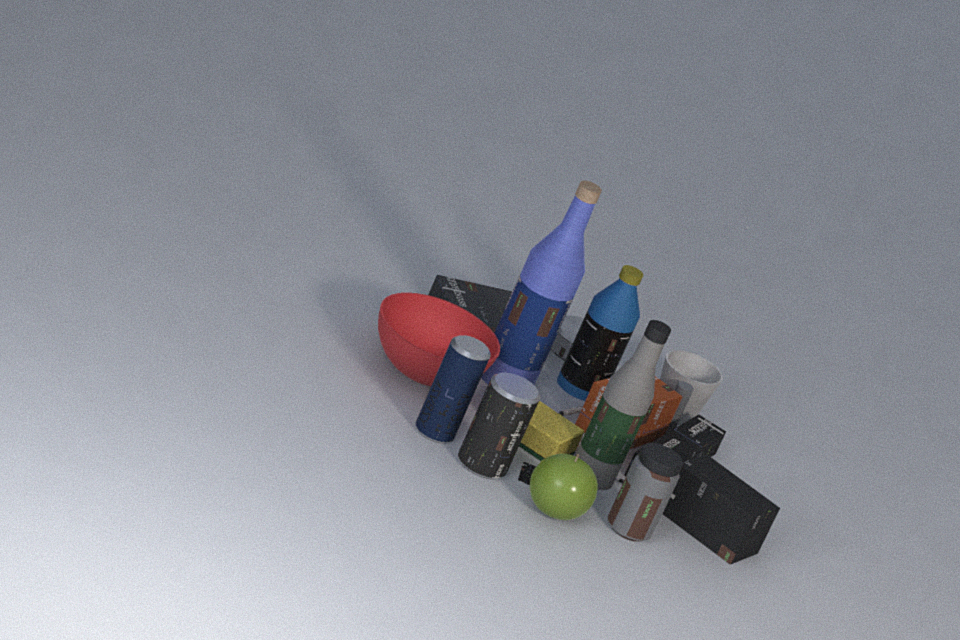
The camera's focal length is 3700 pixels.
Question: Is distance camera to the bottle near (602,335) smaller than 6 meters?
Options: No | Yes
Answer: Yes

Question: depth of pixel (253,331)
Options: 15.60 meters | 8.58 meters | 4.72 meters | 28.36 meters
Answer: 4.72 meters

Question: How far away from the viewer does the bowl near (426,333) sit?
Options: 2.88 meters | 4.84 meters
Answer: 4.84 meters

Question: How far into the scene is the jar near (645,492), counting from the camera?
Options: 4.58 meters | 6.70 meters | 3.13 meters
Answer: 4.58 meters

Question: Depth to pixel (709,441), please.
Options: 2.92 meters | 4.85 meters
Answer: 4.85 meters

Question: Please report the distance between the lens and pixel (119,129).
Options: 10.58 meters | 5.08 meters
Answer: 5.08 meters

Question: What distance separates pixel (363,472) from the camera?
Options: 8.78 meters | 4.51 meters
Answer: 4.51 meters

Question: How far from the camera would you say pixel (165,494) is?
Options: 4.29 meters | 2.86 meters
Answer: 4.29 meters

